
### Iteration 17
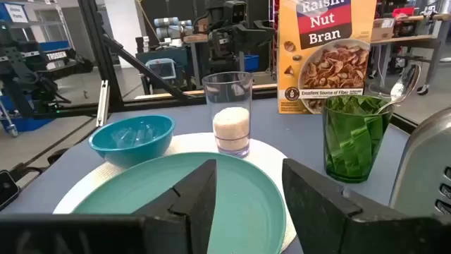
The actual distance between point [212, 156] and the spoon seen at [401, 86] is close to 11.0 inches.
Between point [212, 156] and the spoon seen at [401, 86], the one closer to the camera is the spoon seen at [401, 86].

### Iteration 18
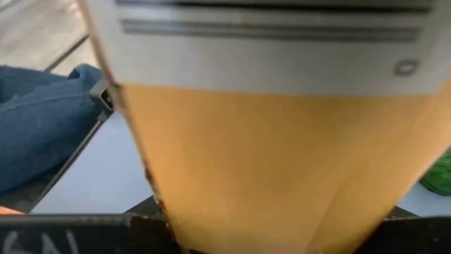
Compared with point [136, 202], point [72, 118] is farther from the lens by 5.4 inches.
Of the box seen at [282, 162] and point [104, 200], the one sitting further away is point [104, 200].
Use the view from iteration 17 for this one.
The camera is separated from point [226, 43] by 20.1 inches.

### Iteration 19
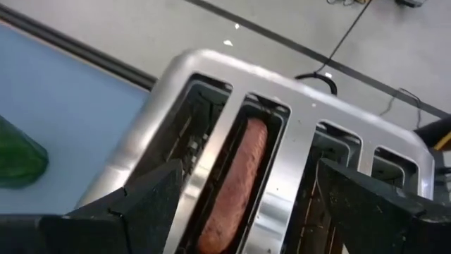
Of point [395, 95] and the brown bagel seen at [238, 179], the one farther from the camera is point [395, 95].
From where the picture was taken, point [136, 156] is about 6.0 inches away.

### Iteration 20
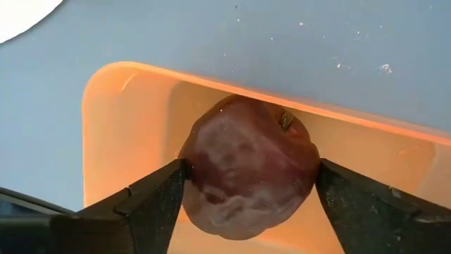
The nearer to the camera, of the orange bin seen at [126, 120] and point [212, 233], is point [212, 233].
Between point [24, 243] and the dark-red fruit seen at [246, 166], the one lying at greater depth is the dark-red fruit seen at [246, 166].
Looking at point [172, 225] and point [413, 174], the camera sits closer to point [172, 225].
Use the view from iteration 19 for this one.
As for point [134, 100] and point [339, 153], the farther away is point [134, 100].

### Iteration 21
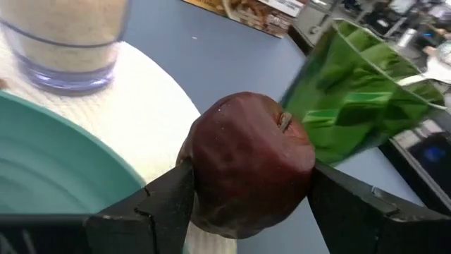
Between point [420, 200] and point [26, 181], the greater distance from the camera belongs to point [420, 200].
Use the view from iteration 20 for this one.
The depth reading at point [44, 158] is 7.4 inches.
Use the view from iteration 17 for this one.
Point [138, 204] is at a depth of 12.4 inches.
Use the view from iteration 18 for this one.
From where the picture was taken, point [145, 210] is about 2.4 inches away.
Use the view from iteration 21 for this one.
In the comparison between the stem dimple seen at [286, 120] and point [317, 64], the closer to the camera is the stem dimple seen at [286, 120].
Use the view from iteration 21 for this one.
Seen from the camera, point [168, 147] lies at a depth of 6.4 inches.
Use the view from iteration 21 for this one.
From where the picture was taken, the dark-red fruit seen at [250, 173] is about 3.6 inches away.
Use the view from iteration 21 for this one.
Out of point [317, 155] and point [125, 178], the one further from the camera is point [317, 155].
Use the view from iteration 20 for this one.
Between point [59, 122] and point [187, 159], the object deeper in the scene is point [59, 122].
